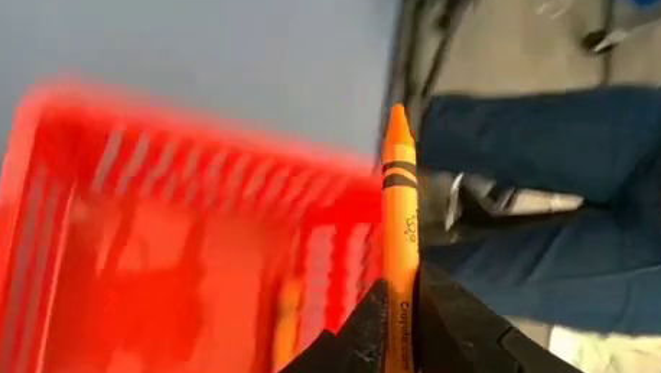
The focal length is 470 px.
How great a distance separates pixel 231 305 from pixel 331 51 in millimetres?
121

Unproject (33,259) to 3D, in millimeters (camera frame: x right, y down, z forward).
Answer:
(-76, 19, 119)

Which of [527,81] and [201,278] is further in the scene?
[527,81]

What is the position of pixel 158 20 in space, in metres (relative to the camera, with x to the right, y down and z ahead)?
(-0.064, -0.061, 0.177)

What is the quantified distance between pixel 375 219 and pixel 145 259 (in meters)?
0.082

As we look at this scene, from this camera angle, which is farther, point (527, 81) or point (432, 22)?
point (527, 81)

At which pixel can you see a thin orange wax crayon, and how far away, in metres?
(400,255), 0.101 metres

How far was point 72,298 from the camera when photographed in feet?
0.495

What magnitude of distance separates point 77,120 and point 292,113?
10.2 cm

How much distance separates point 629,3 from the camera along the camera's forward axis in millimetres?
1754

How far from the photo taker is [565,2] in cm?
160.2

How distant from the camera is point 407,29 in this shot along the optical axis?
24.6 centimetres

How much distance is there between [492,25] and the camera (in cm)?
138.4

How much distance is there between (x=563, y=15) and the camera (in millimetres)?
1591

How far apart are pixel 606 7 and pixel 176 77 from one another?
200.5 cm

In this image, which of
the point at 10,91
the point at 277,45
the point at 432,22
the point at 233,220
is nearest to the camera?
the point at 10,91

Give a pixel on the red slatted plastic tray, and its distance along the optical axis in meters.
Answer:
(149, 271), 0.164 meters

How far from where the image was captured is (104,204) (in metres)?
0.158

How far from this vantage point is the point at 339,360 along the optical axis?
0.205 ft
